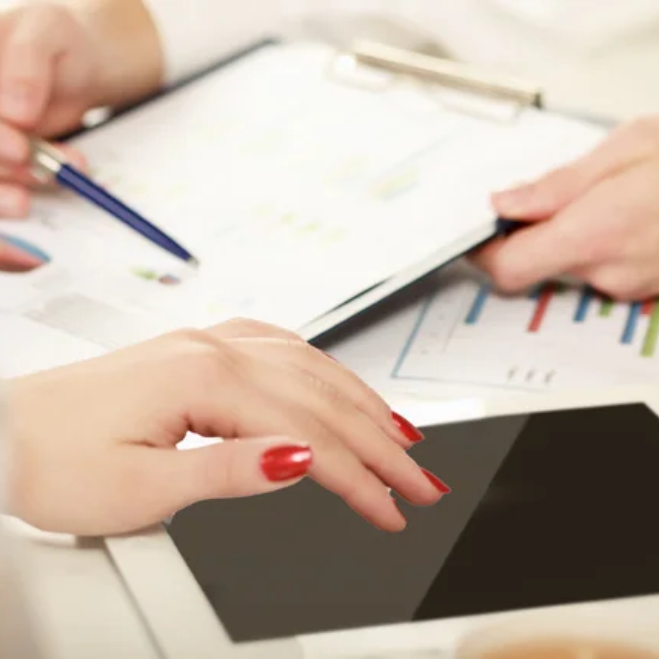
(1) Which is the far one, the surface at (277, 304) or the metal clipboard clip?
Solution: The metal clipboard clip
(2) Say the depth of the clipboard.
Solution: 79.6 centimetres
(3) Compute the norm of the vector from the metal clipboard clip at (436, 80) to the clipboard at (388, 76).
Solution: 2.4 centimetres
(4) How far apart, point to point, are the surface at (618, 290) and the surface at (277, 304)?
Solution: 13.4 centimetres
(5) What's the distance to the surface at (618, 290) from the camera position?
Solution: 67.7 centimetres
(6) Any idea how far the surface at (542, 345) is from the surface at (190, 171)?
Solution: 17.8 centimetres
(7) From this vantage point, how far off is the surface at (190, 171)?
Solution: 73.9 centimetres
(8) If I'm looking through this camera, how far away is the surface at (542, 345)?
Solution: 65.4 centimetres
